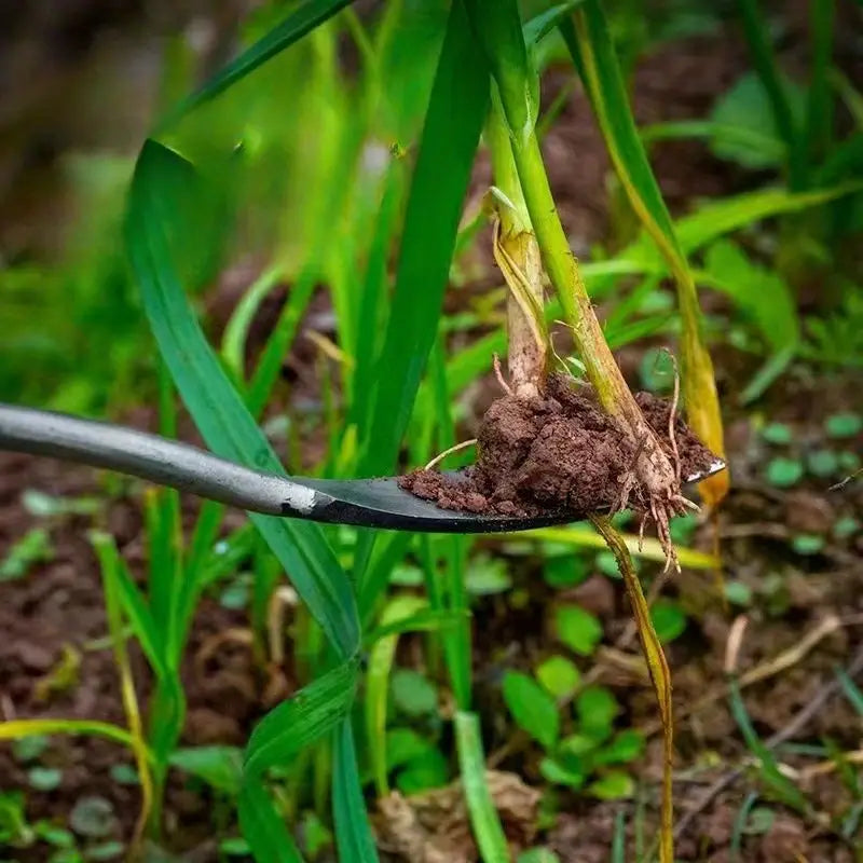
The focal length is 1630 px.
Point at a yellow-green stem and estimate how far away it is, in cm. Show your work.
Pixel: (583, 313)
Edge pixels: (515, 138), (657, 491)
Span in pixels = sqrt((657 - 515)^2 + (491 - 138)^2) = 380 px
Real span: about 10.9 cm
Depth = focal length * real span / span in pixels = 1630 * 10.9 / 380 = 46.8 cm
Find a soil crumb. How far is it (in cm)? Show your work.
Pixel: (555, 455)
Edge pixels: (399, 483), (690, 432)
Span in pixels = sqrt((690 - 399)^2 + (483 - 432)^2) = 295 px
Real span: about 8.3 cm
Depth = focal length * real span / span in pixels = 1630 * 8.3 / 295 = 45.9 cm
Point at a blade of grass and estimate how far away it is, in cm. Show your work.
Pixel: (234, 437)
Edge pixels: (142, 151), (347, 858)
Span in pixels = sqrt((347 - 142)^2 + (858 - 151)^2) = 736 px
Real span: about 22.7 cm
Depth = focal length * real span / span in pixels = 1630 * 22.7 / 736 = 50.3 cm
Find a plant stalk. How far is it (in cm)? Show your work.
Pixel: (518, 266)
Edge pixels: (496, 98), (533, 396)
Span in pixels = sqrt((533 - 496)^2 + (396 - 98)^2) = 300 px
Real span: about 8.7 cm
Depth = focal length * real span / span in pixels = 1630 * 8.7 / 300 = 47.3 cm
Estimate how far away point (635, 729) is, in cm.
61.8
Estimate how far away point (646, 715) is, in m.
0.627
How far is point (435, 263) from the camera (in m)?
0.483
